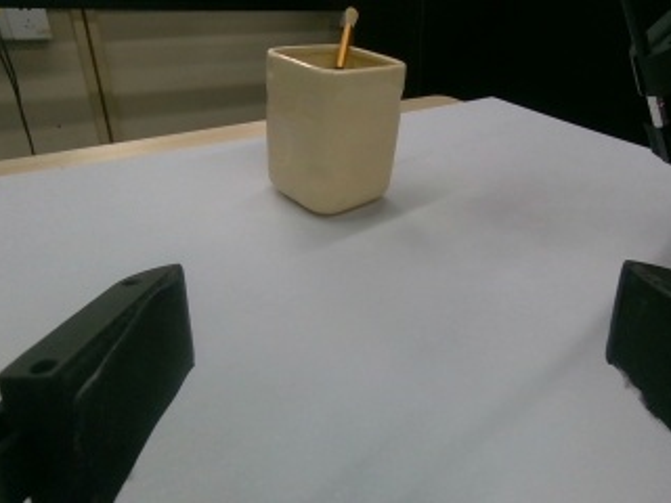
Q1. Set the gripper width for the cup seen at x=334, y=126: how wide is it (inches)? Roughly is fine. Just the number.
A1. 4

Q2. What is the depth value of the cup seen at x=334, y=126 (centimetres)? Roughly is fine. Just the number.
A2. 31

